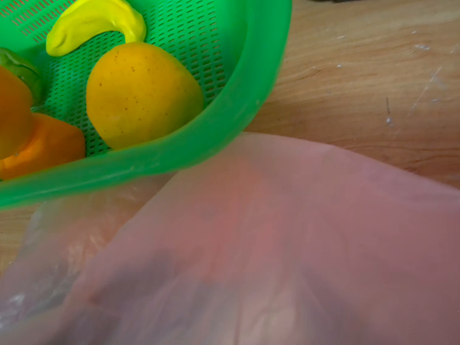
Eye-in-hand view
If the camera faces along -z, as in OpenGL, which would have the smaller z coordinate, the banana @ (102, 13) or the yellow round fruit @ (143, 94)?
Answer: the banana
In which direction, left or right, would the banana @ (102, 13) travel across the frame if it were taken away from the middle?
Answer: left
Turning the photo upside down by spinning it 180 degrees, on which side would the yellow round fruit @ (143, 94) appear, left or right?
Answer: right
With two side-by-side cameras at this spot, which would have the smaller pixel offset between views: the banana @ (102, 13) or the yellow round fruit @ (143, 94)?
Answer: the banana
